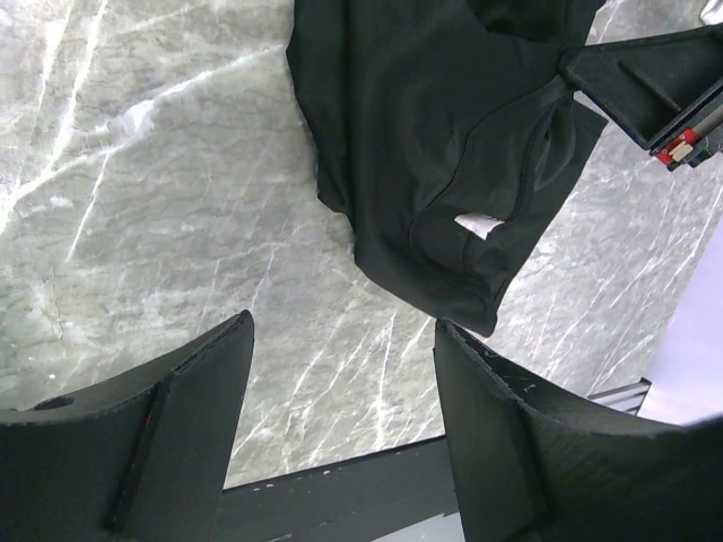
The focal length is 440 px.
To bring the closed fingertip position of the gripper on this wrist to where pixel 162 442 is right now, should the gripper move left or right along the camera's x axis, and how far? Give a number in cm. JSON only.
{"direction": "left", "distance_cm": 3.1}

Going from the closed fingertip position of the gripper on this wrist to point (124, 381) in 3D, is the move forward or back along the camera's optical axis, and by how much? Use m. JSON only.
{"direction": "back", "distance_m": 0.061}

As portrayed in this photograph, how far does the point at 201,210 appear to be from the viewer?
246 millimetres

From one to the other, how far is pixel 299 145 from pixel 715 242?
2.080 ft

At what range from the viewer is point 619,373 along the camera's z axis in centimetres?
63.0

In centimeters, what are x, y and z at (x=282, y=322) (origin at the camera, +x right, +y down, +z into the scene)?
(-5.3, 3.3, 30.3)

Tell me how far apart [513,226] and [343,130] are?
0.619ft

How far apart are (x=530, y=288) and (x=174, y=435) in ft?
1.320

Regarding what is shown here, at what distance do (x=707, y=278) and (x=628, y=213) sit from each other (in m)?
0.262

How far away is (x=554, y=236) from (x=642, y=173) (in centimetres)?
13.2

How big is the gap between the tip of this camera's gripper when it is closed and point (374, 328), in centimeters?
20.2

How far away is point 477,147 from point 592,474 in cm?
24.5

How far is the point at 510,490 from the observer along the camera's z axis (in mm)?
74

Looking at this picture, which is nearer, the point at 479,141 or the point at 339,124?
the point at 339,124

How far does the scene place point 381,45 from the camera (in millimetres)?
209

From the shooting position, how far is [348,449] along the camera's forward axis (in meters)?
0.392

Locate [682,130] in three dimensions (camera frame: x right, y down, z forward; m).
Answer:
(0.173, -0.077, 0.234)

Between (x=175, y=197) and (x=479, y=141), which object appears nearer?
(x=175, y=197)

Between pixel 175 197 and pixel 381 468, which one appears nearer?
pixel 175 197

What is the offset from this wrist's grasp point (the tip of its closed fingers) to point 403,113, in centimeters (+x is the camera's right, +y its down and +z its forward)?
(2.9, -10.2, 8.3)

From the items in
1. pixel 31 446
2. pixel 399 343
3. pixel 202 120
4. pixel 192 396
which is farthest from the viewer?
pixel 399 343

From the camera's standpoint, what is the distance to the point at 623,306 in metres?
0.551

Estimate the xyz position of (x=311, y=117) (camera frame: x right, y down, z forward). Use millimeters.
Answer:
(-26, -85, 239)

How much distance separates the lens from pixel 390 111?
229 millimetres

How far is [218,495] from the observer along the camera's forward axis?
0.114m

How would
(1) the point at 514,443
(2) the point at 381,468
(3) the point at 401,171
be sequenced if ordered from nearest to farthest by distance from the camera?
1. (1) the point at 514,443
2. (3) the point at 401,171
3. (2) the point at 381,468

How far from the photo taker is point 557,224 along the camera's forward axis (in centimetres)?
41.4
